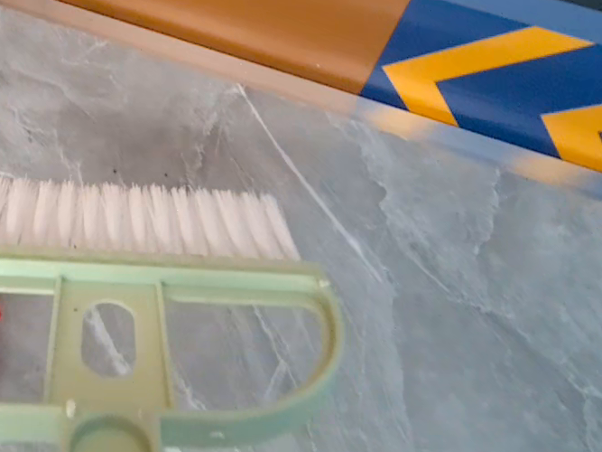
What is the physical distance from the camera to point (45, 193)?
0.419ft

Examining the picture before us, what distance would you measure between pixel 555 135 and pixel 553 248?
0.239 feet

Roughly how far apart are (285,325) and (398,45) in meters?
0.158

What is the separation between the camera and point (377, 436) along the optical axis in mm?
270

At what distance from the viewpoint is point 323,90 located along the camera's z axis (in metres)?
0.359

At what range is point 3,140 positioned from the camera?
0.275 m

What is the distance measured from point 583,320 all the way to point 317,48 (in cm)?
17.3

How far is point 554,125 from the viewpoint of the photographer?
1.231 ft

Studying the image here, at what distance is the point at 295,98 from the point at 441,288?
0.112 metres

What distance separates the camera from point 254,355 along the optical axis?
268 millimetres

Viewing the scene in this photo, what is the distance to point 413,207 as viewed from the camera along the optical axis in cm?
32.5

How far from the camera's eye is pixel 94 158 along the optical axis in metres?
0.285

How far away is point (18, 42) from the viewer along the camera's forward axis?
0.302 metres

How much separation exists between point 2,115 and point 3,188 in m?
0.180

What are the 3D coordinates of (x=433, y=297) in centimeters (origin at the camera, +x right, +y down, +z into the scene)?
(5.3, 2.8, 30.5)

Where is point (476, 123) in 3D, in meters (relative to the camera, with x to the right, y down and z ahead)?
(0.091, -0.056, 0.382)

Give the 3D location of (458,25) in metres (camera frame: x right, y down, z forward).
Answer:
(0.074, -0.094, 0.331)
